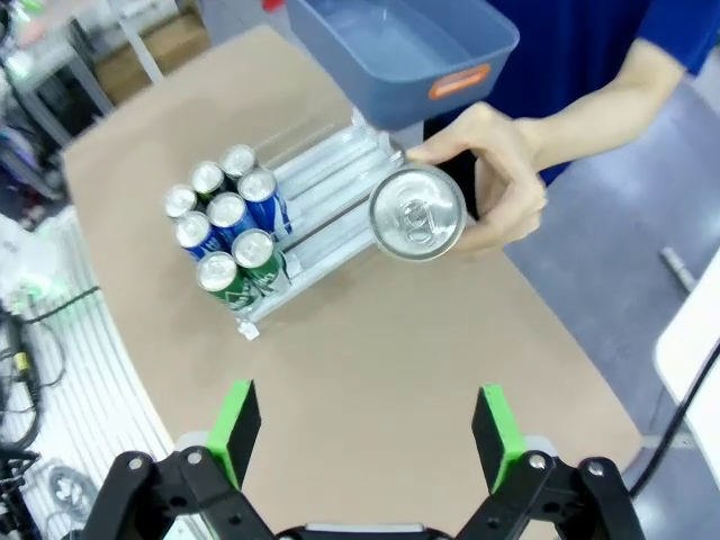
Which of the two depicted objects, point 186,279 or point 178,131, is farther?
point 178,131

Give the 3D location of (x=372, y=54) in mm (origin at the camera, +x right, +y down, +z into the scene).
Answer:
(17, -287, 463)

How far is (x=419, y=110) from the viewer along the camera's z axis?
0.425 m

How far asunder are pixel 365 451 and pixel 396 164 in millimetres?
464

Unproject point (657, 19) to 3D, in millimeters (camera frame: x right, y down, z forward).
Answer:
(364, -318, 320)

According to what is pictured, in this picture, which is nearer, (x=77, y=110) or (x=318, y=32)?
(x=318, y=32)

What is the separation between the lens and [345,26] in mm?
483

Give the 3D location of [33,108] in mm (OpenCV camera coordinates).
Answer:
(-1379, -722, 1192)

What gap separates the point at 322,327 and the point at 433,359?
0.168 metres

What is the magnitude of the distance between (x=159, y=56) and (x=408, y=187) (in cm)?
195.4

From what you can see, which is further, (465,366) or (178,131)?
(178,131)

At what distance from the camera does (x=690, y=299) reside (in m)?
0.587

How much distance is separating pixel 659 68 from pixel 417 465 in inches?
24.35

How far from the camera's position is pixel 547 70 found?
0.492 metres

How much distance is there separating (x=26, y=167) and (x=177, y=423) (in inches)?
67.77

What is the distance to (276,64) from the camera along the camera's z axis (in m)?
0.787

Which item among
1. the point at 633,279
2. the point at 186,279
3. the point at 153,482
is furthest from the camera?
the point at 633,279

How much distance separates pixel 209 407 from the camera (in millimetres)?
556

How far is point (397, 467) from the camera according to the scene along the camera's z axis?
1.707 feet

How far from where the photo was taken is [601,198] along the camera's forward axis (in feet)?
5.485

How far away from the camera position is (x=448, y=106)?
0.444 m

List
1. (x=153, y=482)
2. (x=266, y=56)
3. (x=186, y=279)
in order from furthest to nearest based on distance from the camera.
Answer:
(x=266, y=56) → (x=186, y=279) → (x=153, y=482)

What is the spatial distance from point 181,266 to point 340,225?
275 millimetres
